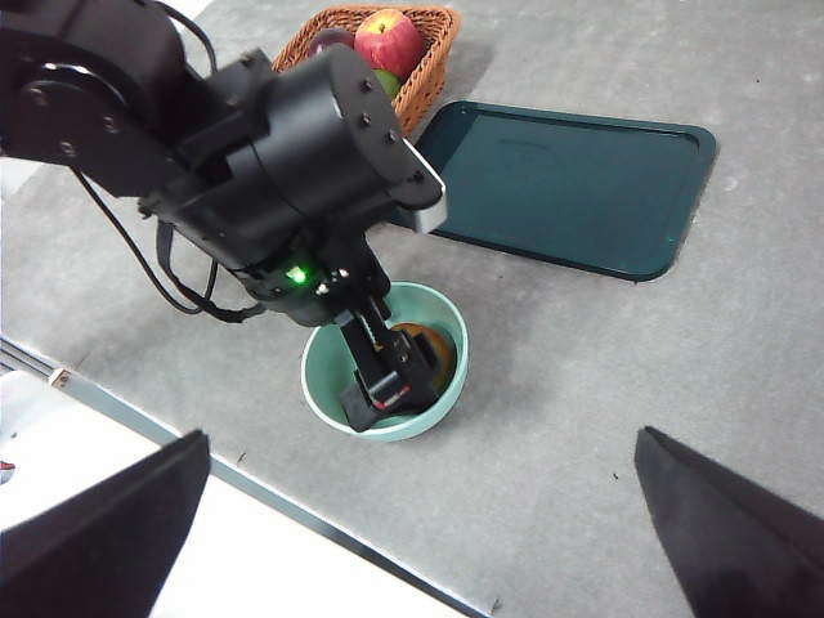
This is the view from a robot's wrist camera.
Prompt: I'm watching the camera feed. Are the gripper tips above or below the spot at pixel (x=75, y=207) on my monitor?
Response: below

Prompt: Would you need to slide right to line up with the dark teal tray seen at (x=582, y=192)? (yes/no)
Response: yes

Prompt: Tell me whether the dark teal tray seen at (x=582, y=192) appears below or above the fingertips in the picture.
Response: above

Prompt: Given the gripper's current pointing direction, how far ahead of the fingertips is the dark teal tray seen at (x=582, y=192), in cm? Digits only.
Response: 39.4

